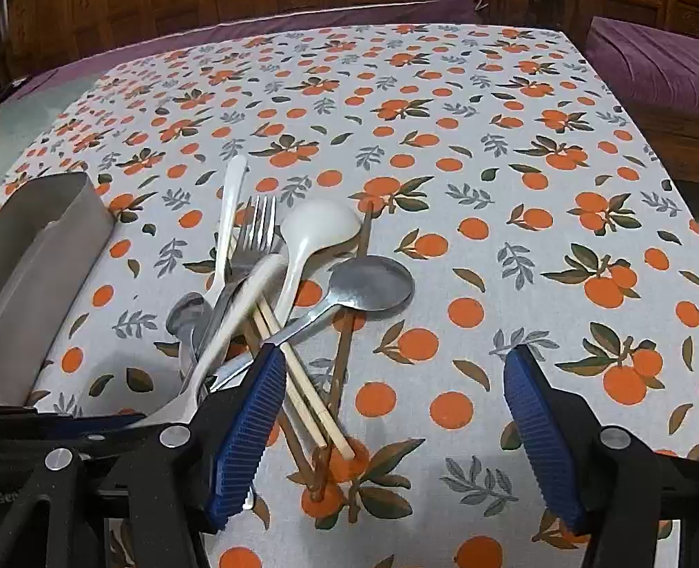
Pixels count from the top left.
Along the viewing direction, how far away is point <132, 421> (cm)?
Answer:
It's 19 centimeters away.
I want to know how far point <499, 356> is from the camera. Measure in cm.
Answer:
Roughly 22 centimeters.
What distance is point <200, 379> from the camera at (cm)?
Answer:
22 centimeters or so.
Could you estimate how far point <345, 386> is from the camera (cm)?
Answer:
Maybe 22 centimeters.
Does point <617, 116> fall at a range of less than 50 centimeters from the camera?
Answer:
yes
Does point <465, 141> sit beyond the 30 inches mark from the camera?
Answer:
no
